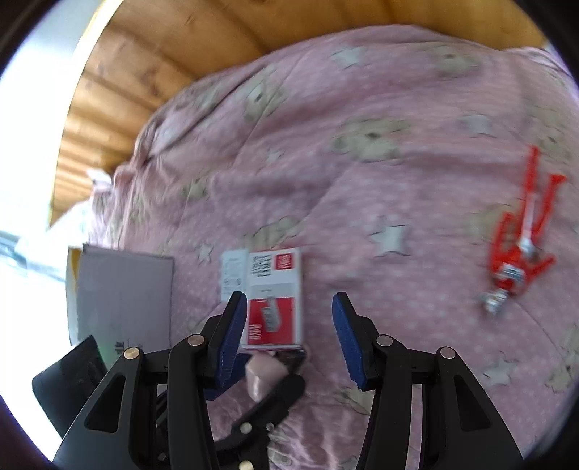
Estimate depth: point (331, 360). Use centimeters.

~13.9 centimeters

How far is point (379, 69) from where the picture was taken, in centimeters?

~12.6 centimeters

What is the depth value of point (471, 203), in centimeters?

~10.7 centimeters

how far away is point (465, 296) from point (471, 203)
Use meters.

~0.060 meters

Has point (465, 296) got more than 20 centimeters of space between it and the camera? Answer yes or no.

No

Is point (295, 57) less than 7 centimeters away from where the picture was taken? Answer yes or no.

No

